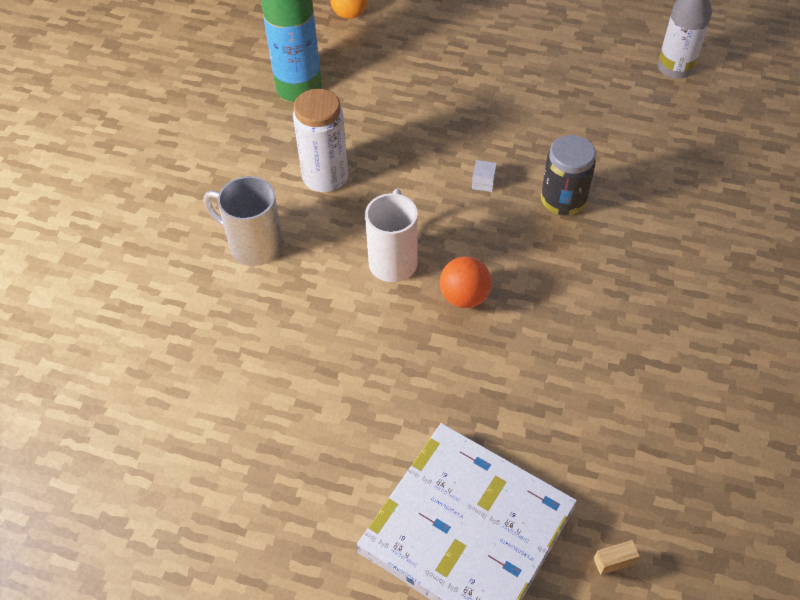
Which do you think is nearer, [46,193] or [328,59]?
[46,193]

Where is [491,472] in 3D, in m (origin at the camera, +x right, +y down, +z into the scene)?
(0.108, 0.204, 1.106)

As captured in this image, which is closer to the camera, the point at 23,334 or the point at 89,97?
the point at 23,334

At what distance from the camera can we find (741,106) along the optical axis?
1486 millimetres

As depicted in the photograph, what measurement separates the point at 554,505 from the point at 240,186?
0.60 metres

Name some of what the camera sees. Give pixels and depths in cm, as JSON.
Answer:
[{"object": "jar", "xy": [321, 140], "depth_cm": 130.1}, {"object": "cube", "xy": [483, 176], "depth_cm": 136.9}]

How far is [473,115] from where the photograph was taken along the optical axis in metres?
1.48

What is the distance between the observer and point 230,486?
1.13 meters

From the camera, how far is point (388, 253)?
124.8 centimetres

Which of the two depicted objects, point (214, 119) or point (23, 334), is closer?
point (23, 334)

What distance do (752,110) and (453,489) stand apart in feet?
2.68

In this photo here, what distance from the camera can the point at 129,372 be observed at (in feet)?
4.02

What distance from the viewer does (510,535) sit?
1.06 metres

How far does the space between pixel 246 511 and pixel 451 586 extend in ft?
0.86

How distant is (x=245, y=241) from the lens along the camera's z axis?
1276 mm

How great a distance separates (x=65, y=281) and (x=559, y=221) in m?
0.71

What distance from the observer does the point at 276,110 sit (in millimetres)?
1497

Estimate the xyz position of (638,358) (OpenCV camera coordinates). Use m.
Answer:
(0.312, 0.077, 1.226)
